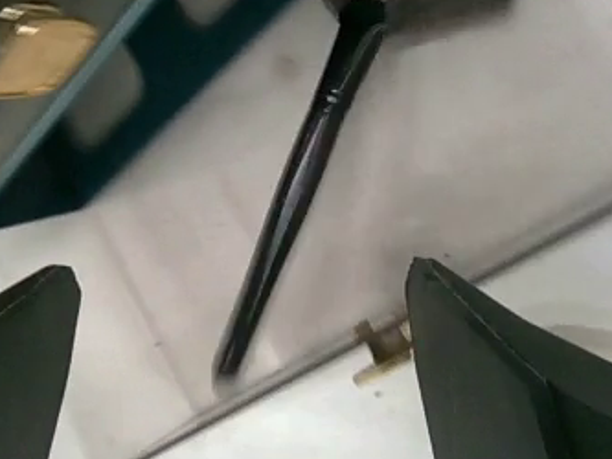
Which has the larger distance to the camera, the surface at (x=346, y=67) or the surface at (x=263, y=186)?
[A] the surface at (x=346, y=67)
[B] the surface at (x=263, y=186)
Answer: [B]
Which has the larger distance to the camera, the surface at (x=173, y=322) or the surface at (x=362, y=287)?
[A] the surface at (x=173, y=322)
[B] the surface at (x=362, y=287)
Answer: [A]
Which has the larger distance to the camera, the surface at (x=530, y=39) or the surface at (x=320, y=309)?
[A] the surface at (x=320, y=309)
[B] the surface at (x=530, y=39)
Answer: [A]
Give the depth of the brush at pixel (x=298, y=193) relative to the camera.
[A] 143mm
[B] 32mm
[C] 68mm
[D] 300mm
Answer: [D]
distance the brush at pixel (x=298, y=193) and the surface at (x=381, y=122)
[A] 45mm
[B] 98mm
[C] 30mm
[D] 66mm
Answer: [A]
what depth is the surface at (x=381, y=122) at
[A] 170mm
[B] 100mm
[C] 289mm
Answer: [C]
Estimate the true distance between the surface at (x=173, y=322) and the surface at (x=346, y=67).
[A] 182mm
[B] 313mm
Answer: [A]
